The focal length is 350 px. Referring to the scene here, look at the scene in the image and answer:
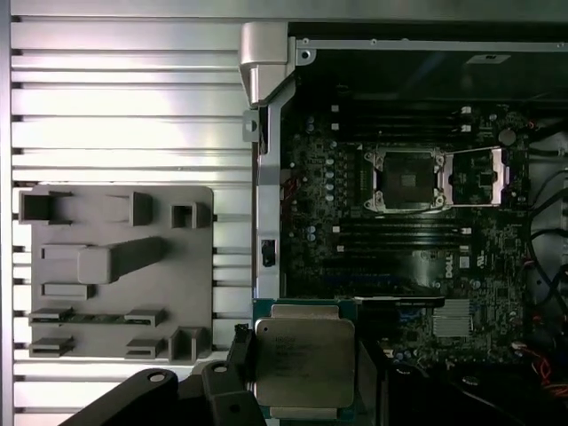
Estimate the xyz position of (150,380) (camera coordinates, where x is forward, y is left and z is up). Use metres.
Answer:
(0.099, 0.038, -0.046)

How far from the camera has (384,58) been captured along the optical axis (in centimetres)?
27.5

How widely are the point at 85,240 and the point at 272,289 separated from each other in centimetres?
28.1

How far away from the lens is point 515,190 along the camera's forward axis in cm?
40.8

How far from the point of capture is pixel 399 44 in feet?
0.84

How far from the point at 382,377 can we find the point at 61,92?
0.48 m

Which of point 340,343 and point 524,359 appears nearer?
point 340,343

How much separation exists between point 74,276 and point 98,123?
18.6cm

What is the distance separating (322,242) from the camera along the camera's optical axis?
0.41 m

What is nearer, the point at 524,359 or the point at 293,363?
the point at 293,363

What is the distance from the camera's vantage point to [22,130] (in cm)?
42.4

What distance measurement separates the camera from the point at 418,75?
32.2 cm

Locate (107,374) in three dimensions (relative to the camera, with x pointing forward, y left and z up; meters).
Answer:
(0.429, 0.215, -0.190)

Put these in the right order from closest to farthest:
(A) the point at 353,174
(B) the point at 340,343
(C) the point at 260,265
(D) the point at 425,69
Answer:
(B) the point at 340,343 < (C) the point at 260,265 < (D) the point at 425,69 < (A) the point at 353,174

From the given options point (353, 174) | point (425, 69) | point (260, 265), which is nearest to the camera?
point (260, 265)

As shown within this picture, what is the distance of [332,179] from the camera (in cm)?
40.4

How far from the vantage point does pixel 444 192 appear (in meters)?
0.40

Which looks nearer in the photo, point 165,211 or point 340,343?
point 340,343

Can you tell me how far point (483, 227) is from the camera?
40.8 centimetres

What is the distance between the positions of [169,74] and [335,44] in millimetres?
248

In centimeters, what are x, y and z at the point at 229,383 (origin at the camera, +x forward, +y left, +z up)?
(9.9, 1.5, -4.6)

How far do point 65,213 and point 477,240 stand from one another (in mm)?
490

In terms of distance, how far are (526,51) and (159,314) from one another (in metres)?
0.43
